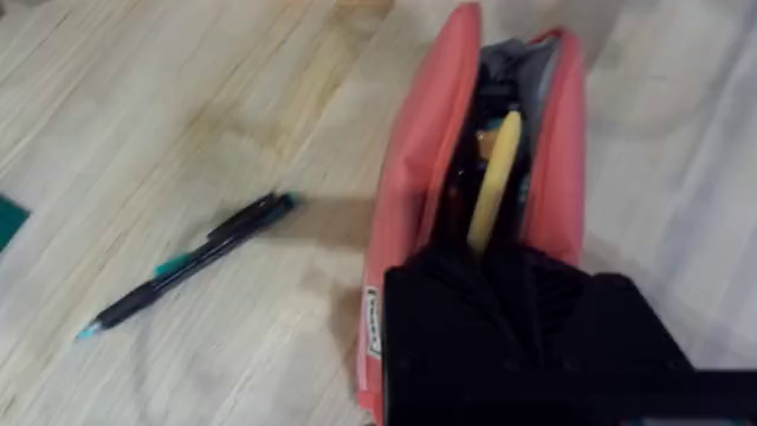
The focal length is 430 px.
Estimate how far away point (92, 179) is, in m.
0.260
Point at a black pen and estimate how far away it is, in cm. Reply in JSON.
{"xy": [266, 211], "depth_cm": 25.6}
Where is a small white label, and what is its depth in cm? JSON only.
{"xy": [371, 337], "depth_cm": 22.9}
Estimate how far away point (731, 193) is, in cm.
29.1
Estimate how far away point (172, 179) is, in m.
0.263
